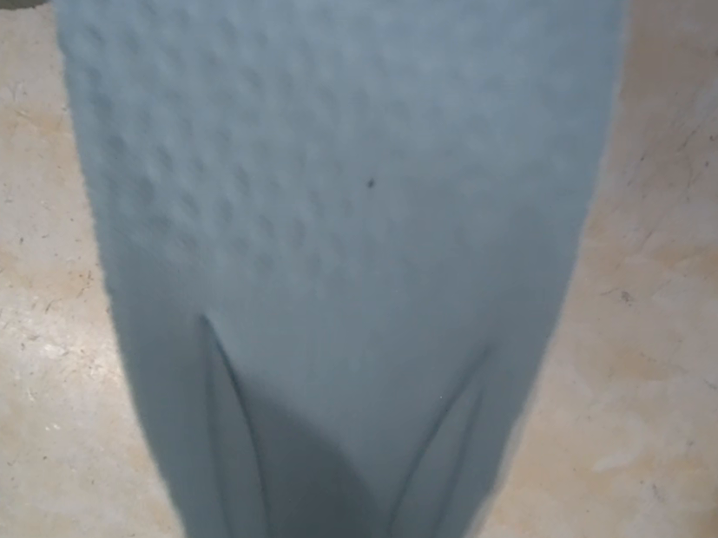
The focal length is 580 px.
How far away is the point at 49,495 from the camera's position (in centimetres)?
24.0

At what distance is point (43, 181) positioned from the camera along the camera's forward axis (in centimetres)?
21.7

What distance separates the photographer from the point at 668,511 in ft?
0.774

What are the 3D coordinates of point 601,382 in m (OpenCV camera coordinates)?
(0.091, 0.040, 0.227)

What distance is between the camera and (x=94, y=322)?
226 millimetres

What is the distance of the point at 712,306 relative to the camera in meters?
0.222

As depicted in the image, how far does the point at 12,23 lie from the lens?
20.7 centimetres

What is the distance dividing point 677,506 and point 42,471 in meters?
0.256

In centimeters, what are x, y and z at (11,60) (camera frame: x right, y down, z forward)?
(-13.0, -7.2, 20.9)

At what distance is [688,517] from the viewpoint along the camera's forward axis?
236mm

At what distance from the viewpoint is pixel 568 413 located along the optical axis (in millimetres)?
230

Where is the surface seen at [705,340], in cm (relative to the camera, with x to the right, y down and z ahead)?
(12.7, 2.5, 22.4)

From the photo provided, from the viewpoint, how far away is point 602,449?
0.232 m
